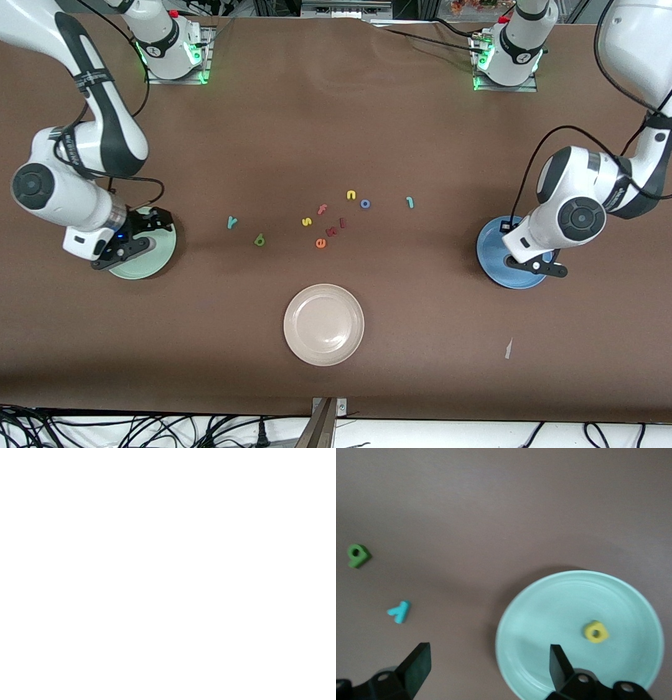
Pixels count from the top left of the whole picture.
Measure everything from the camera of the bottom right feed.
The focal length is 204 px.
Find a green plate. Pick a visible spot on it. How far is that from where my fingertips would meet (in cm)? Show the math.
Where the fingertips would meet: at (492, 648), depth ≈ 16.4 cm
Green plate: at (556, 616), depth ≈ 26.4 cm
Ahead = object depth − fingertip depth = 26.4 − 16.4 = 10.0 cm
Right of the fingertips ≈ 7.8 cm
Down from the fingertips ≈ -0.6 cm
Total distance = √(ahead² + right² + down²) = √(10.0² + 7.8² + (-0.6)²) = 12.7 cm
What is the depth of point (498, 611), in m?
0.276
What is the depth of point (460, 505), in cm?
25.9
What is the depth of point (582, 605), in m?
0.259
